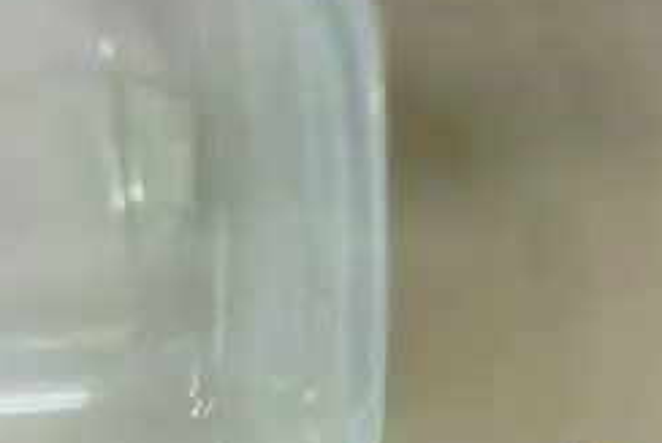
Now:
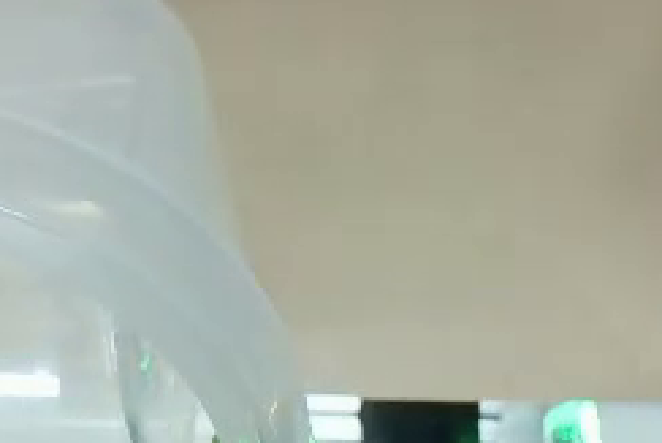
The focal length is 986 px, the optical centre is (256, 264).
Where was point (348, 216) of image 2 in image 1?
out of view
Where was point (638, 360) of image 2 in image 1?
out of view
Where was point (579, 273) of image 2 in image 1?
out of view
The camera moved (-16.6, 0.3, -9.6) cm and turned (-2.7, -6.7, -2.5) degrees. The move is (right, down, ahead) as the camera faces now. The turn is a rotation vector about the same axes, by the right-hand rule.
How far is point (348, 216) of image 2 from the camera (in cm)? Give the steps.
In image 1: out of view, so can't triangulate
Estimated depth ≈ 35.5 cm
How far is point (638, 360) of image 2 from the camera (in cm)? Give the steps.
In image 1: out of view, so can't triangulate
Estimated depth ≈ 39.1 cm
